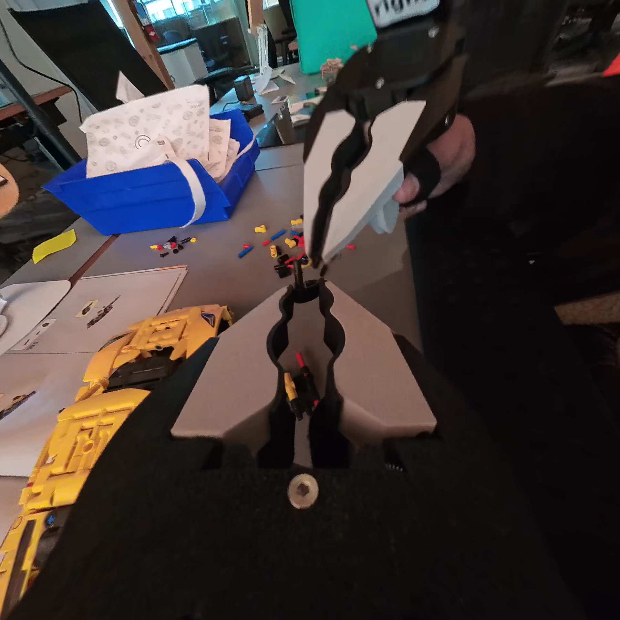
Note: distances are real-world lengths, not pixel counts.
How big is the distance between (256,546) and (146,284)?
396 millimetres

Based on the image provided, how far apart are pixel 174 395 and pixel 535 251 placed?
1.052 ft

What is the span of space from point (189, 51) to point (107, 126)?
17.153 feet

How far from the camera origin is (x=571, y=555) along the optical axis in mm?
123

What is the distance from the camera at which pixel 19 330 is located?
0.352m

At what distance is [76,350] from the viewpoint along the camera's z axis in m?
0.301

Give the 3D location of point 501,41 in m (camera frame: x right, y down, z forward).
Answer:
(0.560, -0.787, 0.762)

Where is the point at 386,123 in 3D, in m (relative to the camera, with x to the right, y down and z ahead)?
(0.044, -0.107, 0.149)

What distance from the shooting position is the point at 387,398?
0.072 meters

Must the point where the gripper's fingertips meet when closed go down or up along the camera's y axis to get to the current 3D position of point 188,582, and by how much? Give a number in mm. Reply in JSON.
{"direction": "down", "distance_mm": 56}

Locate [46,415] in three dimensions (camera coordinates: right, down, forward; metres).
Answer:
(-0.242, 0.096, 0.238)

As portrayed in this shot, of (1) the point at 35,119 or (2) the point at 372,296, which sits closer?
(2) the point at 372,296

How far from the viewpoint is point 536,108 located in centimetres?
19.1

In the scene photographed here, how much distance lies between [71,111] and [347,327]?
5.093 metres

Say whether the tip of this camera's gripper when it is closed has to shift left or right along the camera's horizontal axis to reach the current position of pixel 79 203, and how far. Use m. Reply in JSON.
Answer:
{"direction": "left", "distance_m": 0.380}

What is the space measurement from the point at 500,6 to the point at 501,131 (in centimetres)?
99.4

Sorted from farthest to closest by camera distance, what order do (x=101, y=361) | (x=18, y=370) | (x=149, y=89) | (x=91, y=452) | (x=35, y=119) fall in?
(x=149, y=89), (x=35, y=119), (x=18, y=370), (x=101, y=361), (x=91, y=452)

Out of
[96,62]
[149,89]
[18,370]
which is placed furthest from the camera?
[149,89]

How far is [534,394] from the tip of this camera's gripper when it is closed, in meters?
0.162

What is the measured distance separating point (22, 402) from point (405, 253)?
0.424 meters

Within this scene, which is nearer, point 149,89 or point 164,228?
point 164,228

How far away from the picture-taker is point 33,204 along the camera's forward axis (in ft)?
8.865

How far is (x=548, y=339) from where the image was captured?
0.618ft

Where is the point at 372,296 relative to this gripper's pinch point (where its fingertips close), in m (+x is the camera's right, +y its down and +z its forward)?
(0.066, 0.000, 0.119)

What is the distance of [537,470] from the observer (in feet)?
0.476

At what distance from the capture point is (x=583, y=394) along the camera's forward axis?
16.3cm

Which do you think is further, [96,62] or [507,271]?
[96,62]
